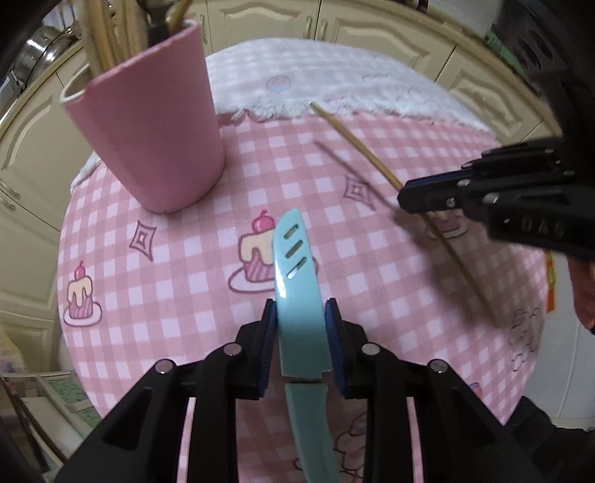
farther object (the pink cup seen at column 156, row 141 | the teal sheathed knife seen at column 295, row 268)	The teal sheathed knife.
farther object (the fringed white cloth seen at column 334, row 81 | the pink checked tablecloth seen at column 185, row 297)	The fringed white cloth.
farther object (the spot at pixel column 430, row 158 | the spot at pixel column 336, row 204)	The spot at pixel column 430, row 158.
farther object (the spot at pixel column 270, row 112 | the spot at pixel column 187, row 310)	The spot at pixel column 270, row 112.
